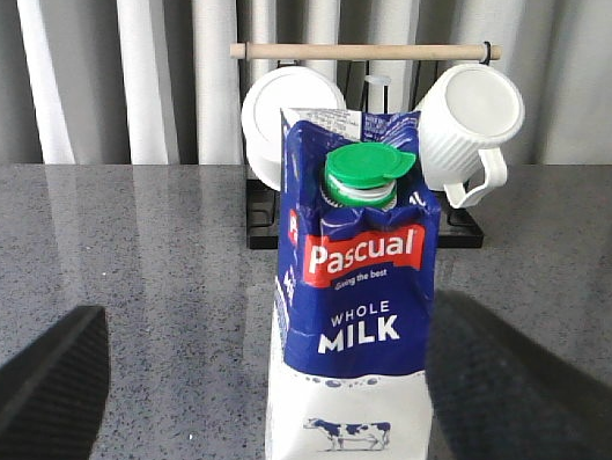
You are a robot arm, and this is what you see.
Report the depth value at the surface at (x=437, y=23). 65.6 centimetres
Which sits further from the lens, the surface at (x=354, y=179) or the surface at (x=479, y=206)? the surface at (x=479, y=206)
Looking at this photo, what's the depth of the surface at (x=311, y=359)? 23.5 centimetres
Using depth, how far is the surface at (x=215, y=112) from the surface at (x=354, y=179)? 48.2 centimetres
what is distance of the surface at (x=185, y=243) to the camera 53.3 centimetres
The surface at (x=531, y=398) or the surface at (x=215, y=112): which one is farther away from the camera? the surface at (x=215, y=112)
